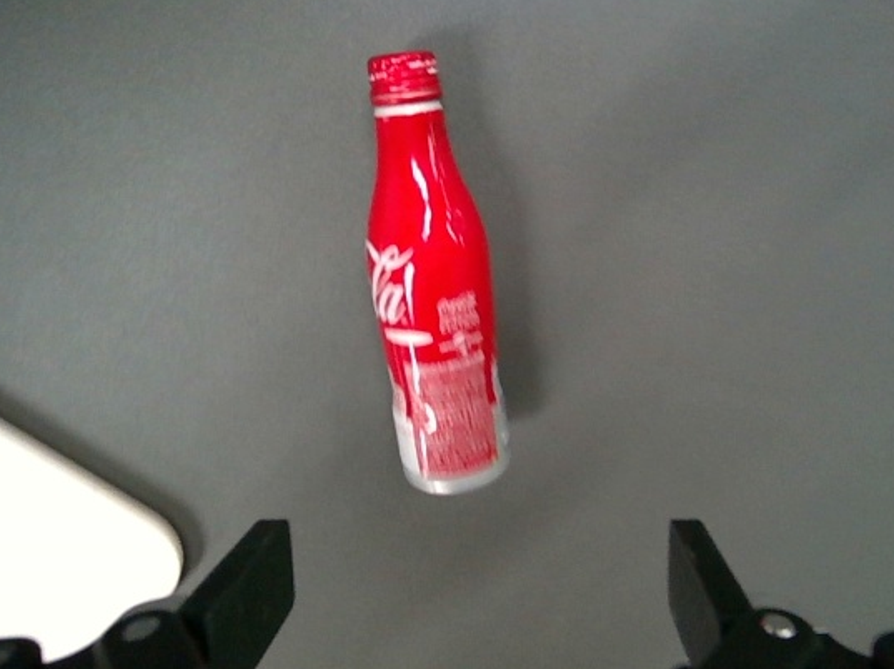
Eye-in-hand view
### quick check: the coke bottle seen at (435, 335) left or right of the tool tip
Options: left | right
left

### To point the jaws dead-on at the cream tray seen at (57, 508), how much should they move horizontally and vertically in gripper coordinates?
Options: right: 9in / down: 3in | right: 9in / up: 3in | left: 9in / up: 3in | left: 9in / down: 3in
left: 9in / down: 3in

